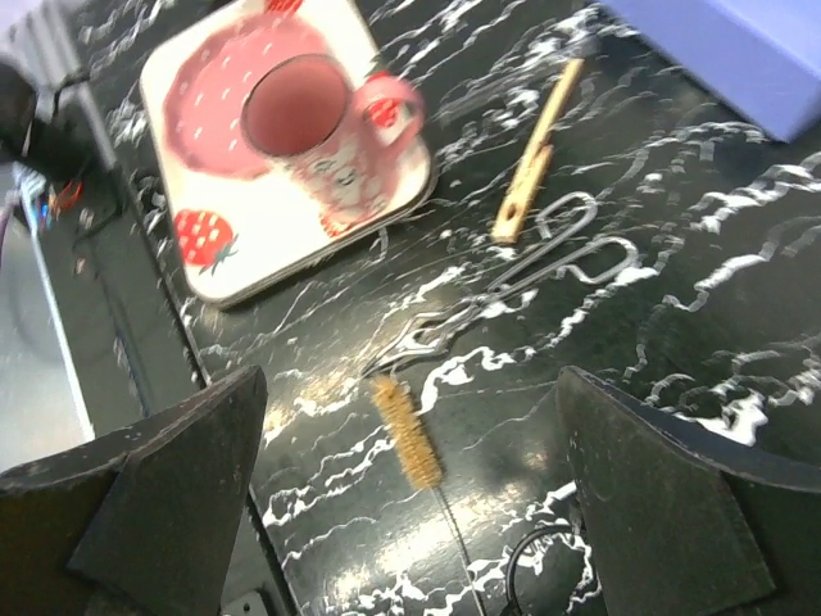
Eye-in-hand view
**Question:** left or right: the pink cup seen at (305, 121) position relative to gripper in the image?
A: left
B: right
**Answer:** A

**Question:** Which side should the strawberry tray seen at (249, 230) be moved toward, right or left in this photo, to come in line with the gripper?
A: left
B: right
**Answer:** B

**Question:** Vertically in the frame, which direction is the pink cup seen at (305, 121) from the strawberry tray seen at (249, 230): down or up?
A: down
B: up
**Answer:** B

